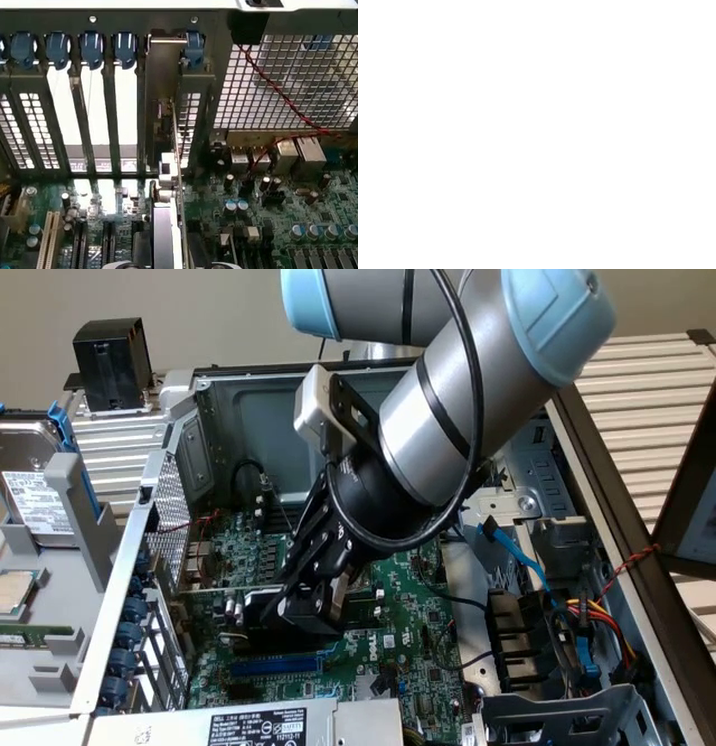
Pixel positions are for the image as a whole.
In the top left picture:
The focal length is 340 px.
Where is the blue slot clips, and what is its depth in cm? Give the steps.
Location: (57, 48)
Endpoints: (58, 32), (58, 69)
Size in pixels = 69 − 32 = 37 px
Real size ≈ 2.2 cm
Distance = focal length × real size ÷ size in pixels = 340 × 2.2 ÷ 37 = 20.2 cm
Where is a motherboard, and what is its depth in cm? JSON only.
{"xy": [315, 225], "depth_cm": 24.4}
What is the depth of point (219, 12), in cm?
18.5
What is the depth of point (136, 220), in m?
0.255
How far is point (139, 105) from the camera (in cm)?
22.2
